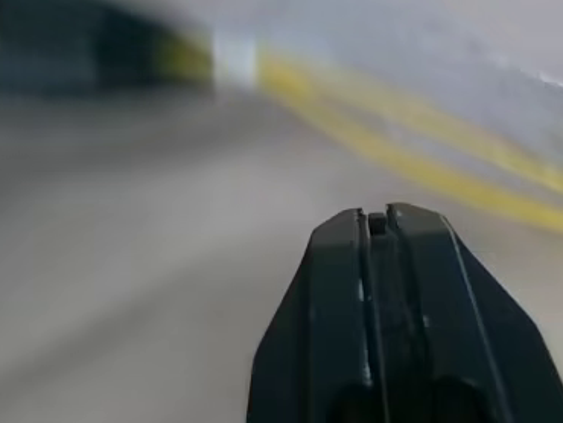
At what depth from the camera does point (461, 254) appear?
0.073 m

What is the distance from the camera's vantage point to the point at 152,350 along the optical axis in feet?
0.541

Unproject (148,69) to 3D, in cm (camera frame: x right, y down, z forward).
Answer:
(-3.4, -3.7, 15.8)

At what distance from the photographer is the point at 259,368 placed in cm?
6.7

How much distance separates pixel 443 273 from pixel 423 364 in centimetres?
1.1

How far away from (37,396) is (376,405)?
120 mm

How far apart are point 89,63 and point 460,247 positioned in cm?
11.0

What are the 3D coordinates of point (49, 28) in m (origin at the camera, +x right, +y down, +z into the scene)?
(-0.054, -0.043, 0.143)

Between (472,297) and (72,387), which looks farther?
(72,387)

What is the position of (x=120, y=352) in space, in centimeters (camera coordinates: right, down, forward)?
(-4.2, 3.7, 16.4)

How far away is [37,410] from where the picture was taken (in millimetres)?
155

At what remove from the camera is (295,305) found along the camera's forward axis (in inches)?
2.87

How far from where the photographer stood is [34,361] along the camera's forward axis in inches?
6.35

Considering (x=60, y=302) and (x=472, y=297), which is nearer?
(x=472, y=297)

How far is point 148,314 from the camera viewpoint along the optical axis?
0.170 meters

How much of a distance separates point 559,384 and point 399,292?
0.77 inches

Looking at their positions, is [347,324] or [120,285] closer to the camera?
[347,324]

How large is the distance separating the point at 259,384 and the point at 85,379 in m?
0.109

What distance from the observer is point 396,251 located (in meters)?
0.077

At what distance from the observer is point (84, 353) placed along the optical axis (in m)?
0.163
